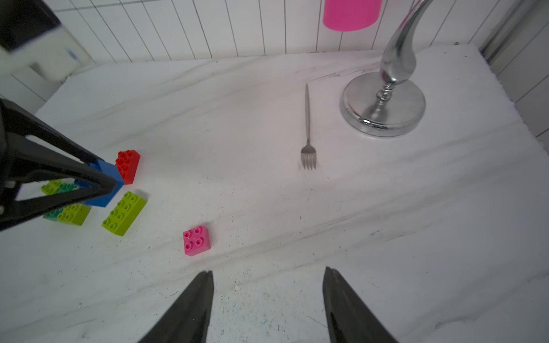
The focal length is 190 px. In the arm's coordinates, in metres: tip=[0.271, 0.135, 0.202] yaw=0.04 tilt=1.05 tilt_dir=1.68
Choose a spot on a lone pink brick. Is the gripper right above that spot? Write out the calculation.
Lone pink brick: pixel (196, 240)
Spot straight below the gripper: (285, 297)
Error right in the image ≈ -0.124 m
Error up in the image ≈ 0.065 m
Image right, in the arm's axes = (cos(yaw), sin(yaw)) = (cos(0.04), sin(0.04)) = (0.999, 0.040)
Image up, in the arm's axes = (-sin(yaw), cos(yaw)) = (-0.040, 0.999)
Move = error right × image right + error up × image up = -0.124 × (0.999, 0.040) + 0.065 × (-0.040, 0.999) = (-0.126, 0.060) m
Goal = tip + move = (0.271, 0.135) + (-0.126, 0.060) = (0.145, 0.195) m
Distance to move = √((-0.126)² + 0.060²) = 0.140 m
Lined up (within 0.02 m)? 0.140 ≥ 0.02, so no
